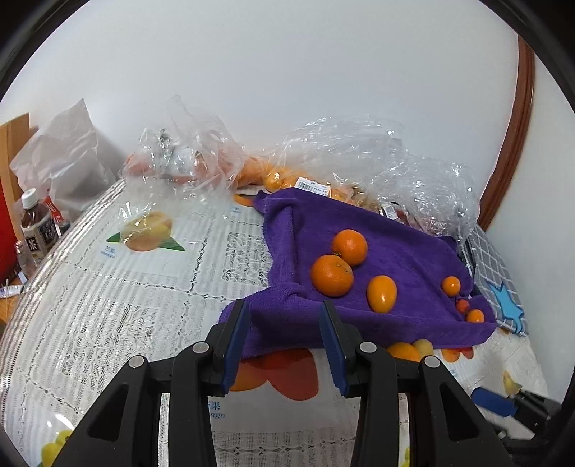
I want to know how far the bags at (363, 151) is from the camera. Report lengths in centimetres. About 39.1cm from the camera.
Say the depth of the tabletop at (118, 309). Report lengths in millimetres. It's roughly 133mm from the lens.
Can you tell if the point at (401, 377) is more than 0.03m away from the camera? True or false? True.
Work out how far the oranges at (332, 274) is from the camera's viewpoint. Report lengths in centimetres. It's 19.3cm away.
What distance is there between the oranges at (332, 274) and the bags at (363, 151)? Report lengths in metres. 0.316m
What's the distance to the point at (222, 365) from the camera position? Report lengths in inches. It's 2.7in away.
